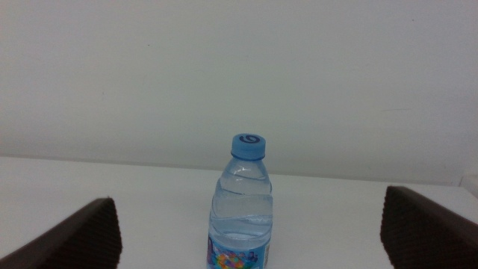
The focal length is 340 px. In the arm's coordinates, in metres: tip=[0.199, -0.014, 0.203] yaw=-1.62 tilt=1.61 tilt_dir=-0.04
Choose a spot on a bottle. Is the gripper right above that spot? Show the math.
Bottle: at (241, 206)
Spot straight below the gripper: below the image
Error right in the image ≈ 0.007 m
Error up in the image ≈ 0.207 m
Image right, in the arm's axes = (cos(yaw), sin(yaw)) = (cos(-1.62), sin(-1.62)) = (-0.049, -0.999)
Image up, in the arm's axes = (-sin(yaw), cos(yaw)) = (0.999, -0.049)
Move = error right × image right + error up × image up = 0.007 × (-0.049, -0.999) + 0.207 × (0.999, -0.049) = (0.206, -0.017) m
Goal = tip + move = (0.199, -0.014) + (0.206, -0.017) = (0.405, -0.031) m
Length of the move = √(0.206² + (-0.017)²) = 0.207 m
Lined up (within 0.02 m)? 0.207 ≥ 0.02, so no
